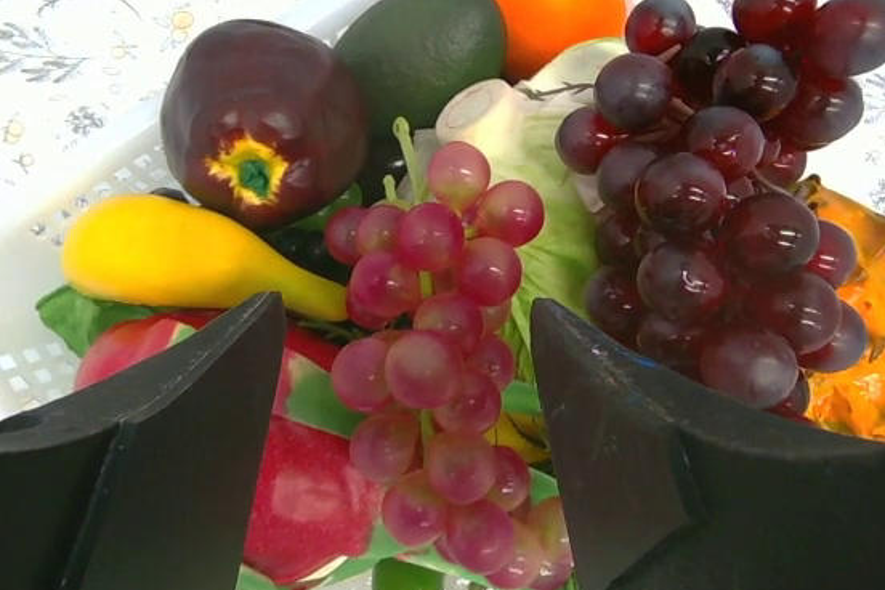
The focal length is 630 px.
1. Does reaching the white tray near (7, 327) mean moving the hand left or right?
left
2. Is the pink grapes near (440, 262) within a radius of 0.04 meters around the gripper fingertips? (yes/no)
yes
3. The white tray near (7, 327): still ahead of the fingertips after they advance 0.1 meters in the direction they face? (yes/no)
no
